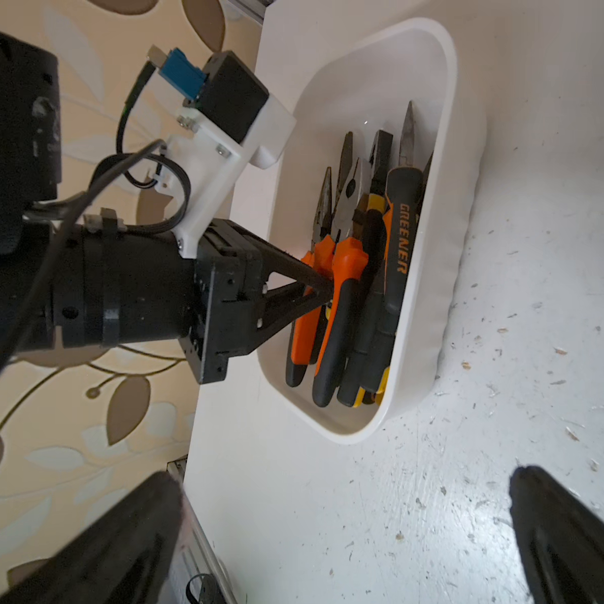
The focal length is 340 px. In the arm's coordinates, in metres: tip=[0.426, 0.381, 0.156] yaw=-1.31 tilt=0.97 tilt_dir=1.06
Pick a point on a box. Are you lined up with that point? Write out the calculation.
Box: at (462, 211)
Going straight down, the gripper lands at: (525, 424)
Error right in the image ≈ -0.020 m
Error up in the image ≈ 0.117 m
Image right, in the arm's axes = (cos(yaw), sin(yaw)) = (cos(-1.31), sin(-1.31)) = (0.258, -0.966)
Image up, in the arm's axes = (-sin(yaw), cos(yaw)) = (0.966, 0.258)
Move = error right × image right + error up × image up = -0.020 × (0.258, -0.966) + 0.117 × (0.966, 0.258) = (0.108, 0.050) m
Target = tip + move = (0.426, 0.381) + (0.108, 0.050) = (0.534, 0.431) m
Length of the move = √(0.108² + 0.050²) = 0.119 m
Lined up (within 0.02 m)? 0.119 ≥ 0.02, so no
